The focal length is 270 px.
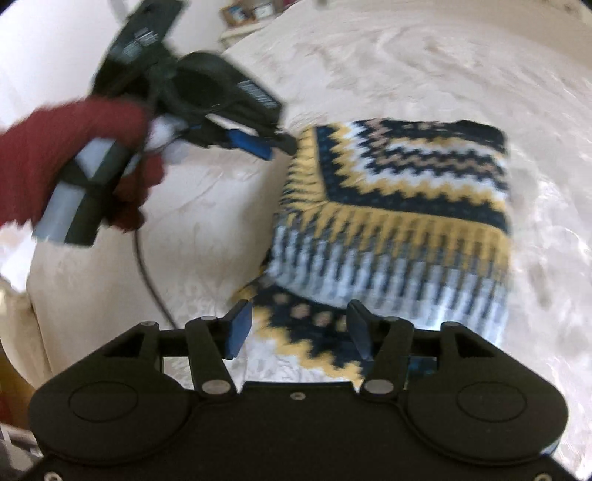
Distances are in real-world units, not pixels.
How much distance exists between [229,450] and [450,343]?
0.070 m

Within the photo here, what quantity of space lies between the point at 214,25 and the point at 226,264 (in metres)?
1.686

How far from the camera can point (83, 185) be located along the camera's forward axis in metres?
0.122

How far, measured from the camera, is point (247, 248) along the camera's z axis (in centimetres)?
27.0

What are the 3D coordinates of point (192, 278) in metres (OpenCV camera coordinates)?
(-0.111, 0.039, 0.265)

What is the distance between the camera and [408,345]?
0.075 metres

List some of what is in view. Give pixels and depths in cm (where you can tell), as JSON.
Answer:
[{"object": "cable", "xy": [144, 275]}, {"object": "small knitted garment", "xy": [400, 207]}, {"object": "cream bedspread", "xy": [462, 66], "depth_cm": 36.8}]

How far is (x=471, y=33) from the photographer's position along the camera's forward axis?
1.519 feet

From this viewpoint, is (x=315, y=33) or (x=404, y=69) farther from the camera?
(x=315, y=33)

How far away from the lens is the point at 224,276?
0.850 ft

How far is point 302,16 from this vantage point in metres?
0.749

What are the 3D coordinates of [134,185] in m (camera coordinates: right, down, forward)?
(-0.106, -0.035, 0.150)

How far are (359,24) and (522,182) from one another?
656 mm

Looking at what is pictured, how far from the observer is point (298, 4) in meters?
0.880

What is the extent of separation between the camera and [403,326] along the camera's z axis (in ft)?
0.292

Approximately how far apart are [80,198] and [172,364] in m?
0.167

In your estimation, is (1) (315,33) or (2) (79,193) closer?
(2) (79,193)
